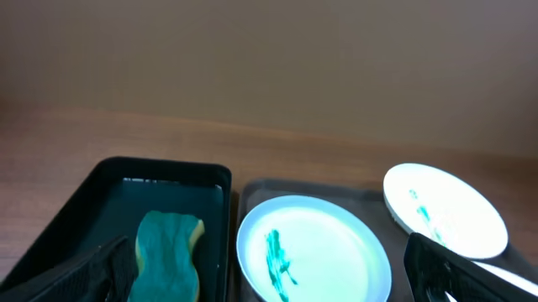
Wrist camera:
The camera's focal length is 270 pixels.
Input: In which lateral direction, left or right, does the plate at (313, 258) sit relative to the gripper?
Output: right
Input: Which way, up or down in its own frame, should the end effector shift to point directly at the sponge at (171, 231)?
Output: down
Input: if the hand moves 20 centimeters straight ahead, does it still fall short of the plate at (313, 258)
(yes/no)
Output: No
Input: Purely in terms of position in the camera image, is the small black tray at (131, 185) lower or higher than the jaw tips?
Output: Higher
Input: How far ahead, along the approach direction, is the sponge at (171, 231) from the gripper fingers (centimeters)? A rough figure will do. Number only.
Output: 16
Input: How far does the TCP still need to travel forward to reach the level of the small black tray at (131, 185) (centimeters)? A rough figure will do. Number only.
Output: 26
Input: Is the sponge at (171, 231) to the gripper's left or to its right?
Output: left
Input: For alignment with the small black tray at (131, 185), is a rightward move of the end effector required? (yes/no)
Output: No
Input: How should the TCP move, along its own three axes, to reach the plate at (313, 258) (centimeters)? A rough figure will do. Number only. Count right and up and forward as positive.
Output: [5, -19, 17]
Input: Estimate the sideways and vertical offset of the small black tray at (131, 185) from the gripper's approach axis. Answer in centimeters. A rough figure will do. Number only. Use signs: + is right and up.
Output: [-20, -15]
